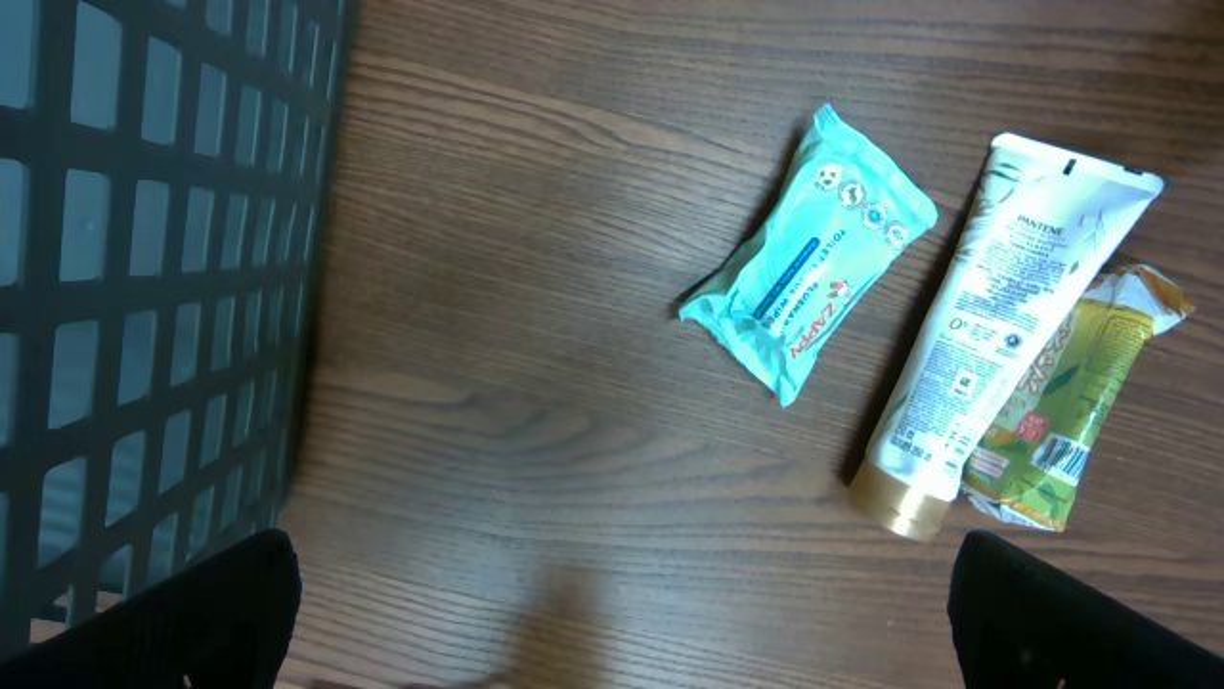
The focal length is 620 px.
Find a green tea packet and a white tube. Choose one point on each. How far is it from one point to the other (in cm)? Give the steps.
Green tea packet: pixel (1026, 467), depth ≈ 30.2 cm
White tube: pixel (1060, 203), depth ≈ 30.8 cm
Offset across the image ≈ 13.3 cm
Depth offset = 30.8 - 30.2 = 0.6 cm
Straight-line distance = √(offset across the image² + depth offset²) = √(13.3² + 0.6²) = 13.3 cm
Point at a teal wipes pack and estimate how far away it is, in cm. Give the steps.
Pixel: (852, 213)
Opposite edges: (730, 351), (885, 155)
Size in the image = √((885 - 730)² + (351 - 155)²) = 250 px
True size ≈ 12.3 cm
Distance from the camera = focal length · true size / size in the image = 620 · 12.3 / 250 = 30.5 cm
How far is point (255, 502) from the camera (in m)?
0.282
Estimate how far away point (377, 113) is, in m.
0.326
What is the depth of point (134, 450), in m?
0.182
